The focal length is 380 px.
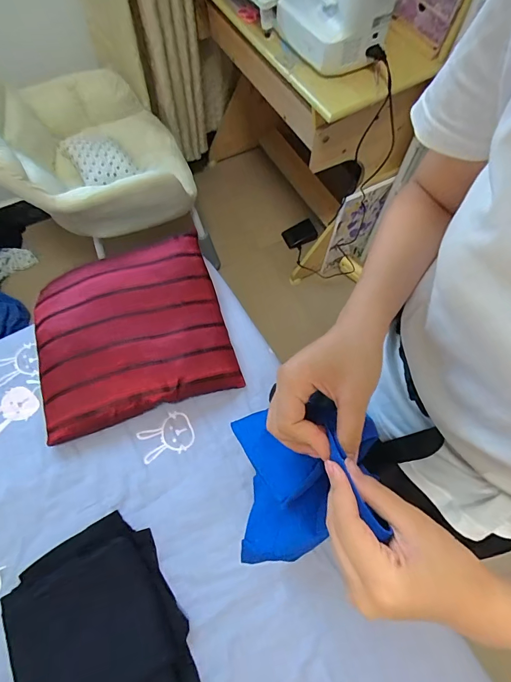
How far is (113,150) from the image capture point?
1.10 m

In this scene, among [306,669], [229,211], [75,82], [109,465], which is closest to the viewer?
[306,669]

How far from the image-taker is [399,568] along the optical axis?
8.41 inches

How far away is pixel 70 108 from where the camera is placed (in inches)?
44.79

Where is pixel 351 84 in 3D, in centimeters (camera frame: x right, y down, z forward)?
(22.7, -60.3, 89.7)

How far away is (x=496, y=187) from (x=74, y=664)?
84.7 cm

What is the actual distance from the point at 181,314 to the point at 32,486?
0.47 metres

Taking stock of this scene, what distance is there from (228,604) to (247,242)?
4.294 feet

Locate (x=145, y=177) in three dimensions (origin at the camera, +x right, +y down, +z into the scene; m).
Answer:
(-0.297, -0.442, 1.030)

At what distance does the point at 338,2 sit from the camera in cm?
79.7

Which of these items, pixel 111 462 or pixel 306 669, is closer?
pixel 306 669

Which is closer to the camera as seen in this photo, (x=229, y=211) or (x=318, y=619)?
(x=318, y=619)

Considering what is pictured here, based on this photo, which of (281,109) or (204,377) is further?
(281,109)

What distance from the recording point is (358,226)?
135.1 cm

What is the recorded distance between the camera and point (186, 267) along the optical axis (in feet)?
3.08

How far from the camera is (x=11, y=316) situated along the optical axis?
1348mm

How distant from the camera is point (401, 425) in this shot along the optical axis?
38.9cm

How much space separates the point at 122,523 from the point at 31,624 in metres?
0.20

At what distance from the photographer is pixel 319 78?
905mm

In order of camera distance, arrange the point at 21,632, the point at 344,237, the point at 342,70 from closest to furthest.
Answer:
the point at 21,632 < the point at 342,70 < the point at 344,237

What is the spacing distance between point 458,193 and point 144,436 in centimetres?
73.8

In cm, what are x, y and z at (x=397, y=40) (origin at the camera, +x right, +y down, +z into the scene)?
(37.6, -79.5, 100.9)
